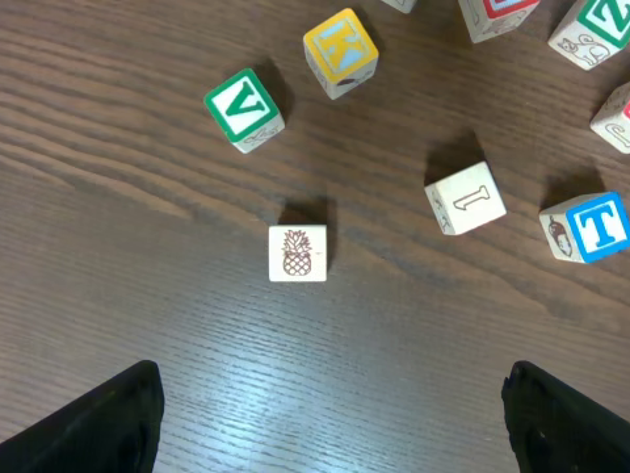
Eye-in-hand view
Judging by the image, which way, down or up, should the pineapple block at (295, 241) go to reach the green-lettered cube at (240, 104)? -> up
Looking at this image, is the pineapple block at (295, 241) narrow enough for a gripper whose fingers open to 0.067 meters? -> yes
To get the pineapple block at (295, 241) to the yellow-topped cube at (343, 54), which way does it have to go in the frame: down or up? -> up
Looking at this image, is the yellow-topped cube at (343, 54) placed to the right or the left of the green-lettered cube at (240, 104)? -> right
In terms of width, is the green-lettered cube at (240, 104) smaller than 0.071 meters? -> yes
